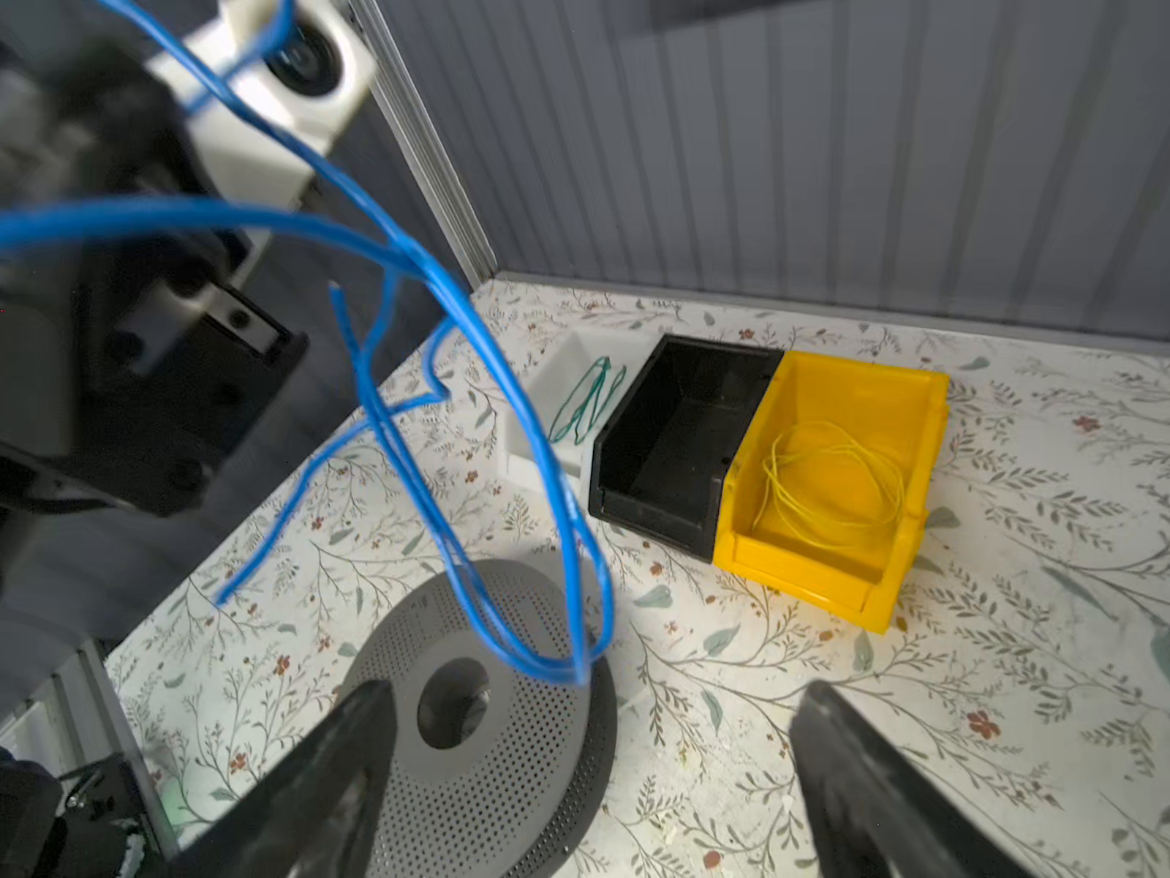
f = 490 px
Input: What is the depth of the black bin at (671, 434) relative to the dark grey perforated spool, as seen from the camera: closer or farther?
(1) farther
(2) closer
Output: (1)
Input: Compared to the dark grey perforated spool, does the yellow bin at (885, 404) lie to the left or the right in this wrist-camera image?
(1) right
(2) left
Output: (1)
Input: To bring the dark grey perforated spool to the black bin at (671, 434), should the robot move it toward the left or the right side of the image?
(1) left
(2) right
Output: (2)
